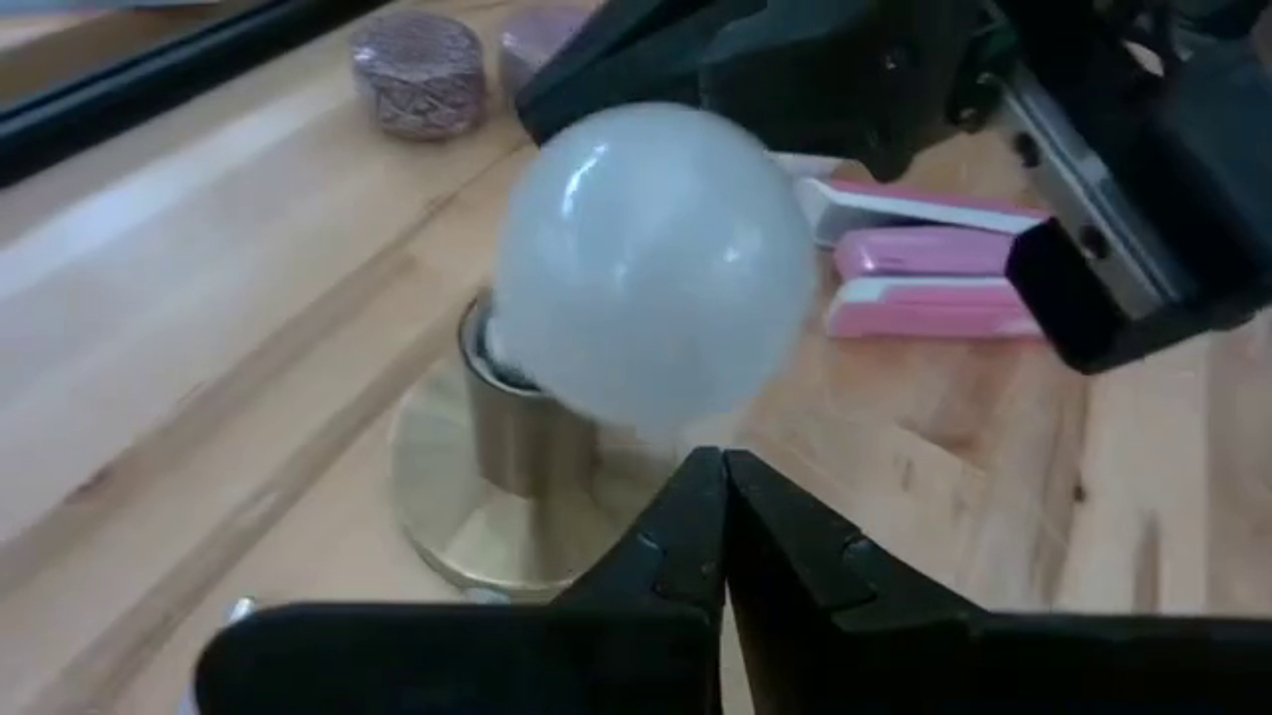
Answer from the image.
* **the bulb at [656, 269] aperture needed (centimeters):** 6
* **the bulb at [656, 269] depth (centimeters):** 10
